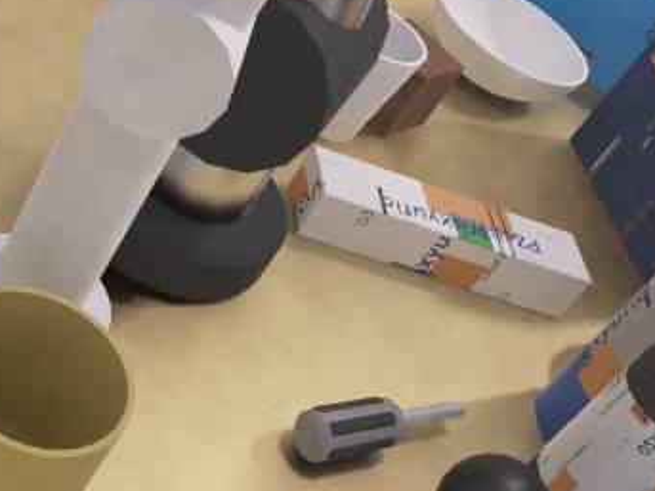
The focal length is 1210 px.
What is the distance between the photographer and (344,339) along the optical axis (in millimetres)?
685

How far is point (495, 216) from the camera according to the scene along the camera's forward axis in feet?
2.591

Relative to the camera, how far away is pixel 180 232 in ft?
2.031

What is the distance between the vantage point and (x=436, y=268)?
0.766m

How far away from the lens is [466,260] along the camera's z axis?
764 millimetres

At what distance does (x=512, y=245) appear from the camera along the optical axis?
77.5 centimetres

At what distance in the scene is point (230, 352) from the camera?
0.628 meters

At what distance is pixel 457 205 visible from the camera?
2.547ft
